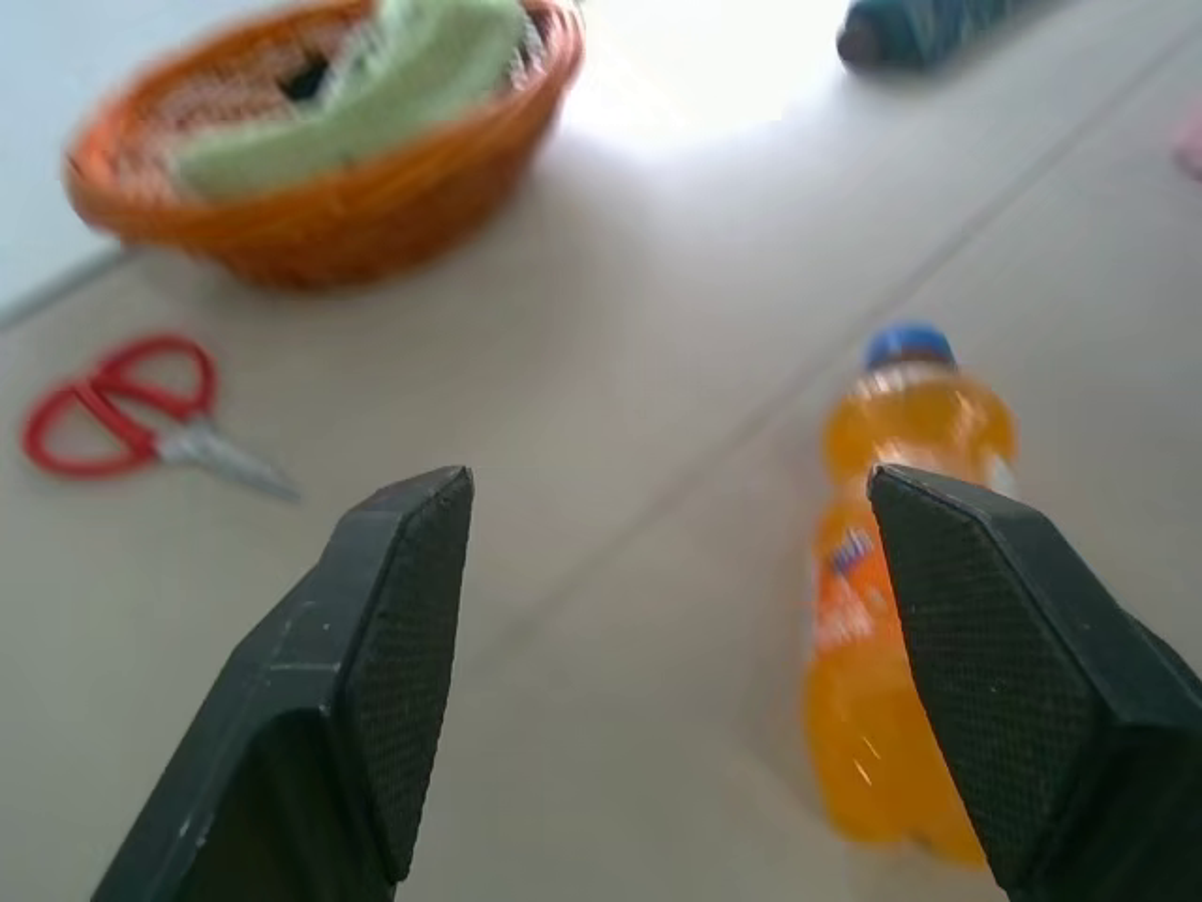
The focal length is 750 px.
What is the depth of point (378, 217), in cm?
32.6
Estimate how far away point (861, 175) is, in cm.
37.6
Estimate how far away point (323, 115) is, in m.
0.367
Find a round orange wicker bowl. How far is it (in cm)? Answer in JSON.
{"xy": [369, 220], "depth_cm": 32.5}
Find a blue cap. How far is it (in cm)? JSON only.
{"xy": [904, 339], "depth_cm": 23.5}
